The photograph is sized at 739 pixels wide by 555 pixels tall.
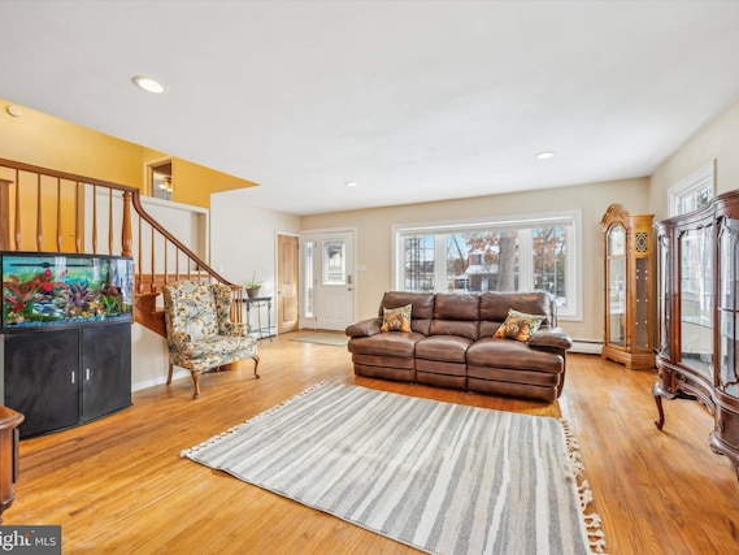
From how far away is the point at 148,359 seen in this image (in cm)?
341

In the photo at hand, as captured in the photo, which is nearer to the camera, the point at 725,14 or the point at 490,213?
the point at 725,14

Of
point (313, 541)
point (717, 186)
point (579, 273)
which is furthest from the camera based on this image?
point (579, 273)

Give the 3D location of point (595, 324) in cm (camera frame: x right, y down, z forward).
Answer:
(312, 64, 431)

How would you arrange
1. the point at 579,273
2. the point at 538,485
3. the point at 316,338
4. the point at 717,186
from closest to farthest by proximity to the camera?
the point at 538,485, the point at 717,186, the point at 579,273, the point at 316,338

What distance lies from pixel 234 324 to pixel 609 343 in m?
4.64

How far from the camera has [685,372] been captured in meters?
1.88

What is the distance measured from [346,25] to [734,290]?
7.35 feet

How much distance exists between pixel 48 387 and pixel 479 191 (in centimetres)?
495

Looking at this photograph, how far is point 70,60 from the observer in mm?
1941

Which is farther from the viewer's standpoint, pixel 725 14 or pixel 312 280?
pixel 312 280

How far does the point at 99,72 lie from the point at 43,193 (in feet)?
12.1

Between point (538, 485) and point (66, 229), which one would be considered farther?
point (66, 229)

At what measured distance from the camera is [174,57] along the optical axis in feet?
6.20

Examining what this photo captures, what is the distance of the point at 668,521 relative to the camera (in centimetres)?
142

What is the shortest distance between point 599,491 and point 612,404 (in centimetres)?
137

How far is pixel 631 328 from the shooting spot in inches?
144

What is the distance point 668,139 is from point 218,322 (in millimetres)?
4896

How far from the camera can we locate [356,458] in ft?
6.59

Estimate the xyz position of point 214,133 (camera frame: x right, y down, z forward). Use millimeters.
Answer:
(-1321, -1244, 2887)

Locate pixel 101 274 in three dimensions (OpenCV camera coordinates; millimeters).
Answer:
(-2164, -22, 2777)

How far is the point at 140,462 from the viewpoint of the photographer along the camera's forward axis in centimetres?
207

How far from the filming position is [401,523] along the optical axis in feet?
4.87
